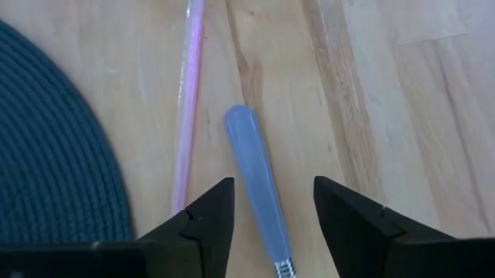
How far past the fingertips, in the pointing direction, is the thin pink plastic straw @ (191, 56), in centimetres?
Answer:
Approx. 5.6 centimetres
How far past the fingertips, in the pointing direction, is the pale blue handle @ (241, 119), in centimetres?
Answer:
Approx. 3.8 centimetres
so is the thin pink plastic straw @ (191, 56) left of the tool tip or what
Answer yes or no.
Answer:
Yes
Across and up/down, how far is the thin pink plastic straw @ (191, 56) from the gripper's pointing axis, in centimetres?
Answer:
Left: 4.4 centimetres / up: 5.2 centimetres
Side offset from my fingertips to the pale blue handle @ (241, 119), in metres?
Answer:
Left: 0.015 metres
